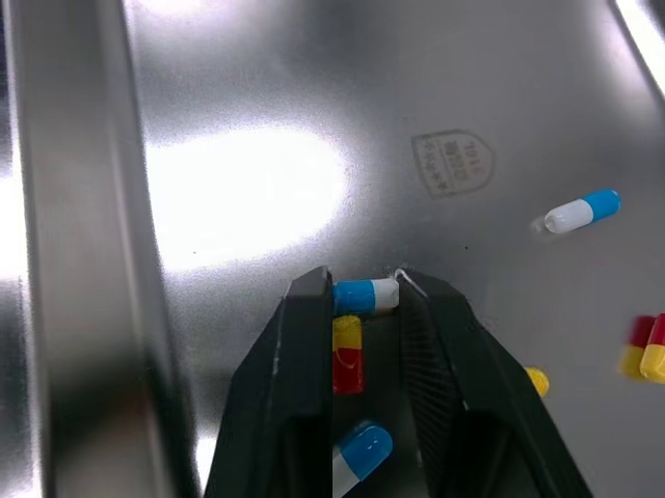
A ruler laid along the capsule at (599,204) would read about 2.3 cm.
